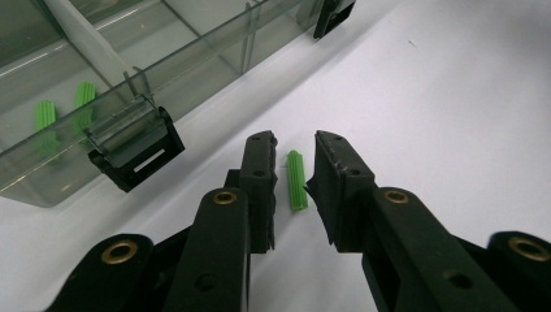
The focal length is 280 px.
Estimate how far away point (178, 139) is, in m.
0.107
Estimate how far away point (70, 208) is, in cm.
10.3
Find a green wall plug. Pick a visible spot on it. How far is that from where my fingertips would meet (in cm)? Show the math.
Where the fingertips would meet: pixel (299, 174), depth ≈ 11.4 cm
Green wall plug: pixel (296, 180), depth ≈ 11.9 cm
Forward = object depth - fingertip depth = 11.9 - 11.4 = 0.5 cm
Right of the fingertips ≈ -0.1 cm
Down from the fingertips ≈ 0.3 cm
Distance = √(forward² + right² + down²) = √(0.5² + (-0.1)² + 0.3²) = 0.6 cm
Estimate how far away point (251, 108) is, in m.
0.133
